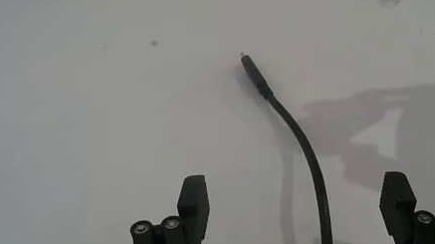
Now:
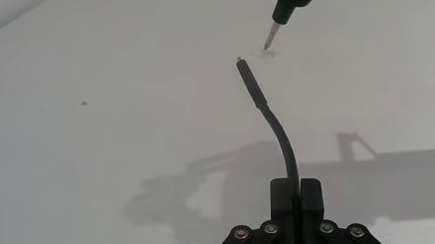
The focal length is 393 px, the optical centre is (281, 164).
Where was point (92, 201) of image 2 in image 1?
[162, 155]
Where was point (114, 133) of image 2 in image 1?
[195, 77]
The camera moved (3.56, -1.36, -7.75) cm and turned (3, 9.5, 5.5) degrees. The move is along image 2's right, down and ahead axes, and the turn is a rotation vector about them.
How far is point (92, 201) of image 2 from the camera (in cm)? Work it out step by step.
Match in image 1: (162, 155)
Lens distortion: small
With the camera's turn undone = (162, 155) rotated by (-3, -9.5, -5.5) degrees = (87, 191)
Shift in y = 191 - 201 = -10 px
Pixels from centre = 191 - 164 = 27 px
Depth = (focal length * move down - pixels from centre * move ahead) / shift = (393 * (-1.36) - 27 * (-7.75)) / (-10) = (-534.48 - (-209.25)) / (-10) = -325.23 / (-10) = 32.5 cm
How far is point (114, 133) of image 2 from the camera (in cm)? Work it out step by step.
Match in image 1: (195, 77)
Lens distortion: small
With the camera's turn undone = (195, 77) rotated by (-3, -9.5, -5.5) degrees = (117, 106)
Shift in y = 106 - 133 = -27 px
Pixels from centre = 106 - 164 = -58 px
Depth = (focal length * move down - pixels from centre * move ahead) / shift = (393 * (-1.36) - (-58) * (-7.75)) / (-27) = (-534.48 - 449.5) / (-27) = -983.98 / (-27) = 36.4 cm
